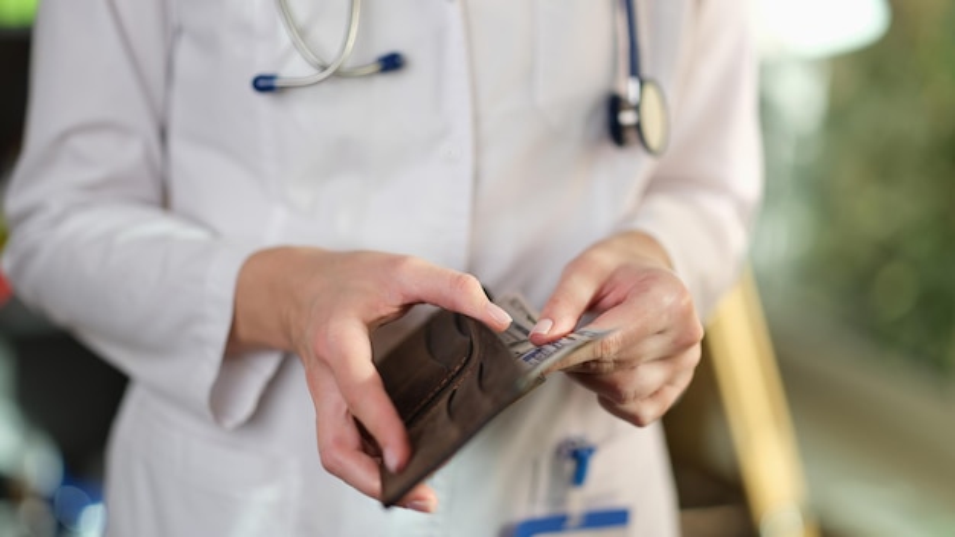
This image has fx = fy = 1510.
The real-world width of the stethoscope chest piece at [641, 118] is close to 4.3 cm.
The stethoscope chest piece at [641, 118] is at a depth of 88.9 cm.
